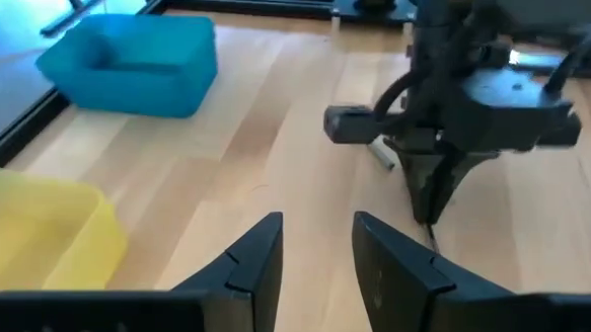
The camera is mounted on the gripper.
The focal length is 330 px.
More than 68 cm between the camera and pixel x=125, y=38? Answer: No
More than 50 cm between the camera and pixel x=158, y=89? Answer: No
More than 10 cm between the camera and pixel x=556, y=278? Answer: Yes
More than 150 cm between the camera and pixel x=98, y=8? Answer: Yes
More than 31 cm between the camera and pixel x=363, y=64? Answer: Yes
